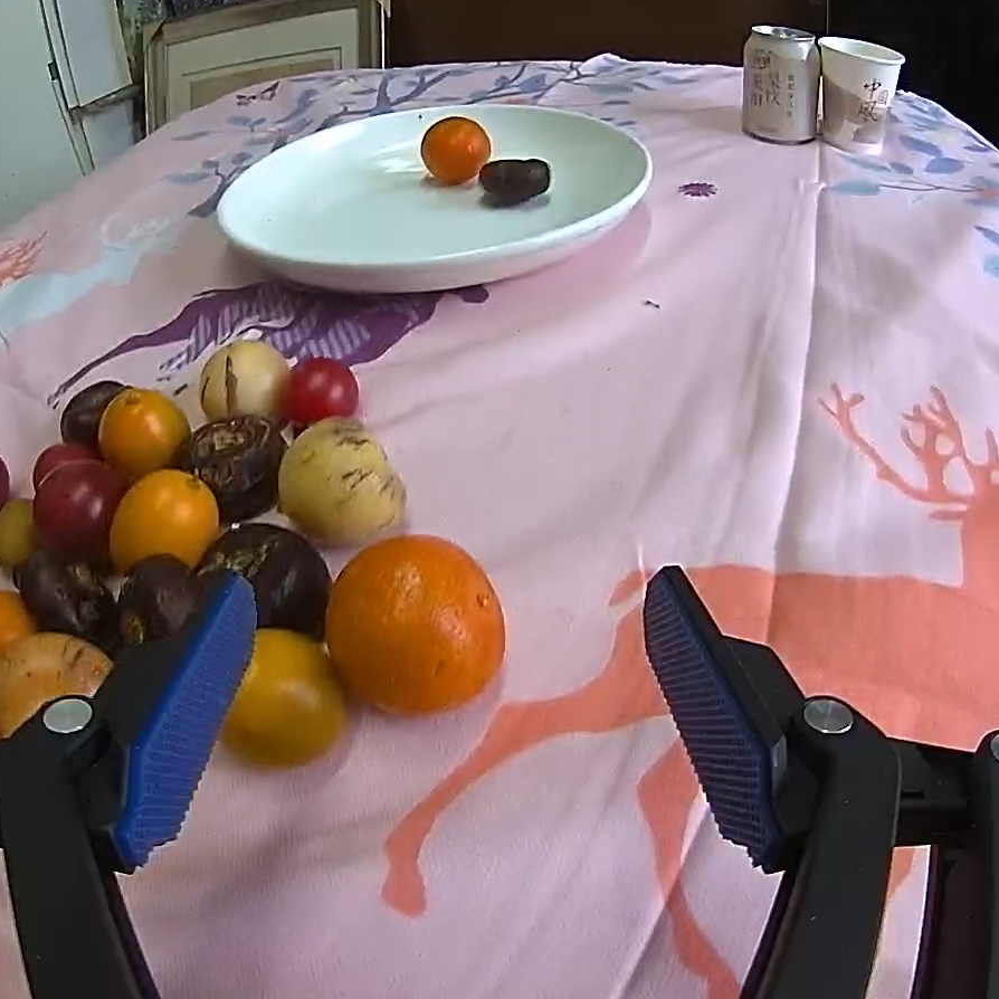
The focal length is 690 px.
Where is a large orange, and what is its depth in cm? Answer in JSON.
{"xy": [416, 625], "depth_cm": 15.6}
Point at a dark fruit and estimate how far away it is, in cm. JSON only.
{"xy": [513, 180], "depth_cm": 38.3}
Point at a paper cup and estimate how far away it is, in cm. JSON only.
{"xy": [859, 94], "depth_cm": 42.0}
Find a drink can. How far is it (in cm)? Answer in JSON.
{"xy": [781, 100], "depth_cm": 45.6}
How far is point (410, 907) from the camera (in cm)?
12.4
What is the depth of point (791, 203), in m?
0.384
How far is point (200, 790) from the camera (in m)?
0.152
